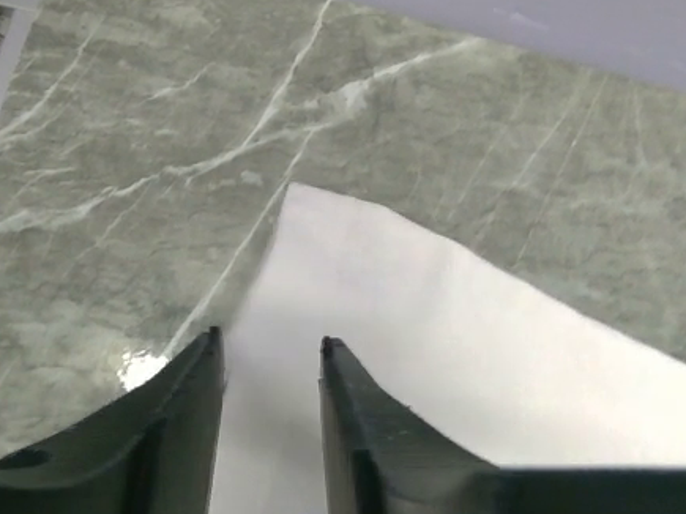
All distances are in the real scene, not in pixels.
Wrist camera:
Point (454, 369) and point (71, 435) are 180 millimetres apart.
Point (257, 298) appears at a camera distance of 235 millimetres.
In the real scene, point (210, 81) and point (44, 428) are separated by 148 millimetres, point to point.
